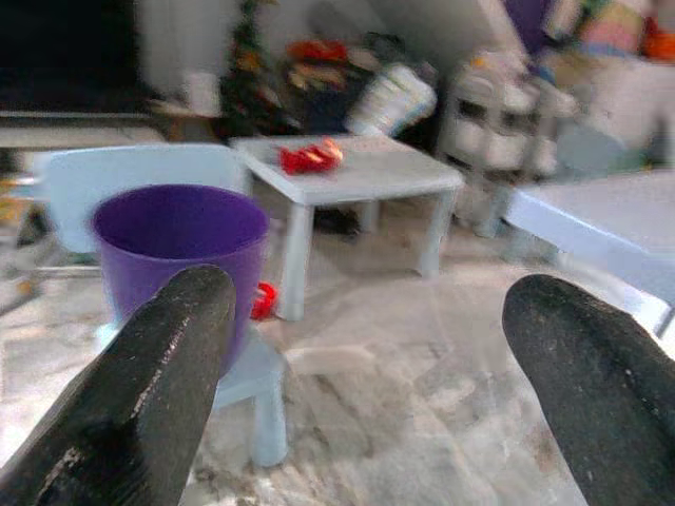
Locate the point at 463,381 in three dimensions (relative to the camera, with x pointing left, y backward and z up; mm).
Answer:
(-368, -1267, -380)

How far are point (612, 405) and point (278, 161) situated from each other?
4.554 feet

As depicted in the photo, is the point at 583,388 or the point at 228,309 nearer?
the point at 583,388

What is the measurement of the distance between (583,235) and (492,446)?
75.3 centimetres

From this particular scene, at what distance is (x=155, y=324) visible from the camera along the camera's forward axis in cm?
6.9

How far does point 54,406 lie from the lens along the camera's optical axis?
0.062 meters

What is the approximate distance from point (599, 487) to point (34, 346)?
1.390 m

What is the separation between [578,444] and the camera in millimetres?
74

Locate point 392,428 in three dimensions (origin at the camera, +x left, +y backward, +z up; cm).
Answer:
(-13.5, -107.9, -44.3)

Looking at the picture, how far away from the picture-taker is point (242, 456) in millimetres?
954

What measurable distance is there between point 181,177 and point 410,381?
82.2 cm

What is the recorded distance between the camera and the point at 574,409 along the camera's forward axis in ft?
0.245

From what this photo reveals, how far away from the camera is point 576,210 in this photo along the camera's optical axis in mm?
571

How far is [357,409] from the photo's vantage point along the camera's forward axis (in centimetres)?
111.4

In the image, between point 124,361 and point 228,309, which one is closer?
point 124,361

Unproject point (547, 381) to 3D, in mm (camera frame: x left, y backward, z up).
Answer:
(-40, -83, -25)

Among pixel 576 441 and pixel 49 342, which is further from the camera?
pixel 49 342

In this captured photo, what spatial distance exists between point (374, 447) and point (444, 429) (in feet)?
0.665

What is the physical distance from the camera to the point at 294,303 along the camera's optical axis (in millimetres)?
1351

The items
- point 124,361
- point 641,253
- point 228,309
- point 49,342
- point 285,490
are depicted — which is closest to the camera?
point 124,361

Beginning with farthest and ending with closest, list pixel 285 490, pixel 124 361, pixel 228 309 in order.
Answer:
pixel 285 490 > pixel 228 309 > pixel 124 361

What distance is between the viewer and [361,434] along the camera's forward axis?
41.26 inches

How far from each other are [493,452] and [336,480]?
0.409 metres
